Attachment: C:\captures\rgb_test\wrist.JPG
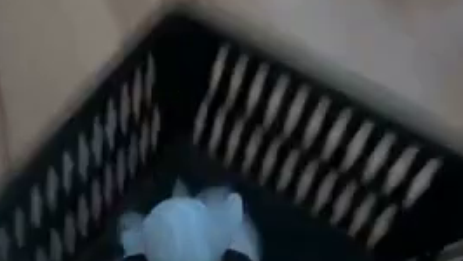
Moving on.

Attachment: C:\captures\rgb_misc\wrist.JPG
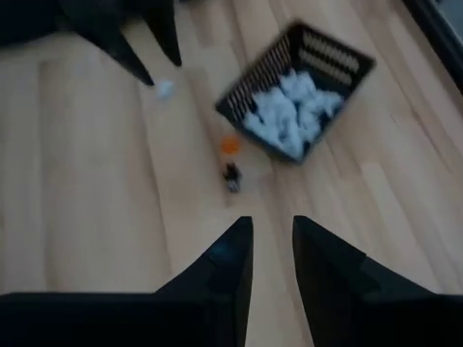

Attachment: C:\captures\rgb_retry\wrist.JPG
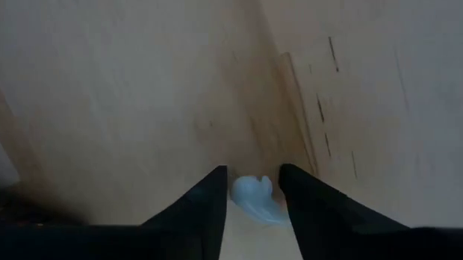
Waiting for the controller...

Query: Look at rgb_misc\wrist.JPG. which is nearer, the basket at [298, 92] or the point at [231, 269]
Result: point at [231, 269]
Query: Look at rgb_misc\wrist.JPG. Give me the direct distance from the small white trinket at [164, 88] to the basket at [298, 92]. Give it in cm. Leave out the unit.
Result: 17.4
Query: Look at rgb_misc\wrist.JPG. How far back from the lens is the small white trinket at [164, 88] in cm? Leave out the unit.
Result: 41.7
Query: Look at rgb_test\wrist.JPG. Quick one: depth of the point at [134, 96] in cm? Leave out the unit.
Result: 17.2
